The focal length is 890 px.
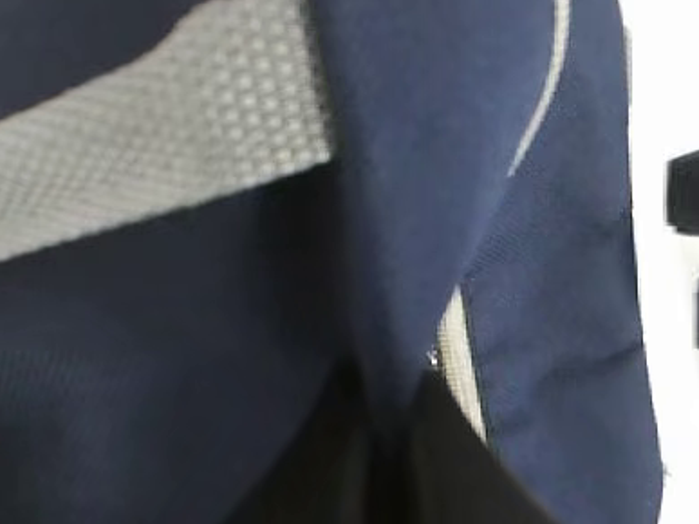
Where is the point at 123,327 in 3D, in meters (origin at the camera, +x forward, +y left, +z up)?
(0.119, 0.030, -0.009)

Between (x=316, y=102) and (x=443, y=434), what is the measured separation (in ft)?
0.128

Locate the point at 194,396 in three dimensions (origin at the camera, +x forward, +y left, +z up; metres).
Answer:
(0.122, 0.021, -0.018)

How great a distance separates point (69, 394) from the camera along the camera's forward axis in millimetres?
119

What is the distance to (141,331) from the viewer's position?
120 mm

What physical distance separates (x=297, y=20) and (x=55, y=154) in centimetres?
3.1

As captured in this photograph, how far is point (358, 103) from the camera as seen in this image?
0.097 meters

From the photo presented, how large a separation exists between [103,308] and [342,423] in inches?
1.53

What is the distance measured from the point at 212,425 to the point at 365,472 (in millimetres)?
37

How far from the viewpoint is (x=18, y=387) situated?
0.118 m

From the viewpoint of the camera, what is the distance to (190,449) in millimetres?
124

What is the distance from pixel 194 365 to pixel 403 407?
0.033 meters

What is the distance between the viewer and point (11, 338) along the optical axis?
118 mm

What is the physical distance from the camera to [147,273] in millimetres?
118

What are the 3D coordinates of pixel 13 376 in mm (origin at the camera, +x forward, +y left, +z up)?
(118, 44, -15)

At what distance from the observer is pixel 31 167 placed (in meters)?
0.101

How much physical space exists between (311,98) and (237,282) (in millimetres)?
33

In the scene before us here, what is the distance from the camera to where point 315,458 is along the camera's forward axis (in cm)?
9.2
